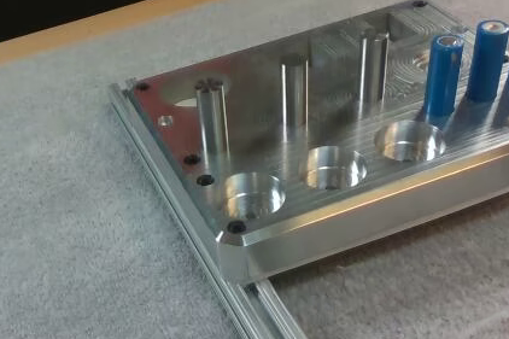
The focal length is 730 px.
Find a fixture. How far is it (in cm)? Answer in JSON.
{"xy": [329, 179], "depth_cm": 42.6}
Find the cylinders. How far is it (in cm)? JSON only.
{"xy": [486, 57], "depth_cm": 43.7}
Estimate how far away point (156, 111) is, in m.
0.489
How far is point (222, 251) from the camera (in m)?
0.397
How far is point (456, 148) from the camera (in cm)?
42.7
